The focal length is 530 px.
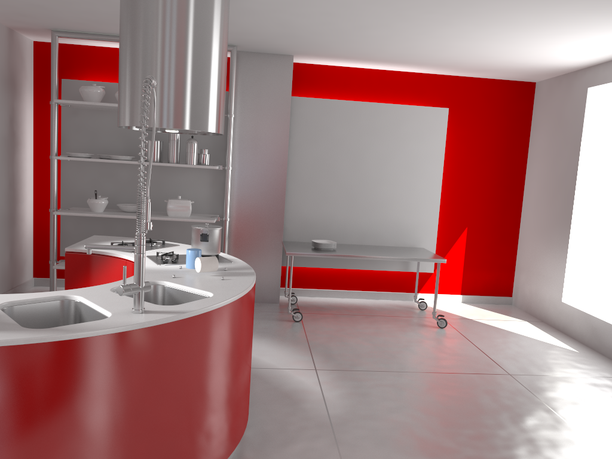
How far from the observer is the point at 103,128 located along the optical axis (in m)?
5.39

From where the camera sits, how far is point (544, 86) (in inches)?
231

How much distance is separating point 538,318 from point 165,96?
463 cm

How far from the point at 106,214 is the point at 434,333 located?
3264 mm

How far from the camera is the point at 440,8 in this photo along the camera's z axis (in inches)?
141

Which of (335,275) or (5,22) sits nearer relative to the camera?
(5,22)

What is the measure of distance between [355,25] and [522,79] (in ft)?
8.80

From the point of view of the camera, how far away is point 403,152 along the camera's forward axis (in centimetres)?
570

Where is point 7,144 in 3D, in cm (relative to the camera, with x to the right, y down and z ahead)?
(-285, -81, 505)

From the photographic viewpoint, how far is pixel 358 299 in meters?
6.14

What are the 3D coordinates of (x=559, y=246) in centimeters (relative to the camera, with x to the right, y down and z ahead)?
(259, 17, 541)

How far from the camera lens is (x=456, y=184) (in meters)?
6.11

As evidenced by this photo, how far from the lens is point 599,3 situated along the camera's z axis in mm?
3295

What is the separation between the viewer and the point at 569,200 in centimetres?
528

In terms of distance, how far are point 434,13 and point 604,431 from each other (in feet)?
9.60

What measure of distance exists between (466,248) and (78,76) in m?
4.70

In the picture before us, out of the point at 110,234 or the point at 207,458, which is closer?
the point at 207,458

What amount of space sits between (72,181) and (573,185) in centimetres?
503

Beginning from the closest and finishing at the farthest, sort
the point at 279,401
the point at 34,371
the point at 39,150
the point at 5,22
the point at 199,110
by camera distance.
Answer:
1. the point at 34,371
2. the point at 199,110
3. the point at 279,401
4. the point at 5,22
5. the point at 39,150

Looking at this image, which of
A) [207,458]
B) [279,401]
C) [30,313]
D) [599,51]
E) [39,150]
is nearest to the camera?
[30,313]

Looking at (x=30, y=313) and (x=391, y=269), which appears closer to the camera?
(x=30, y=313)

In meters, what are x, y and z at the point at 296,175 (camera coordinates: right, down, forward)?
(-0.10, -0.57, 5.63)

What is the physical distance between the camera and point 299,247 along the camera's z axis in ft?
17.2
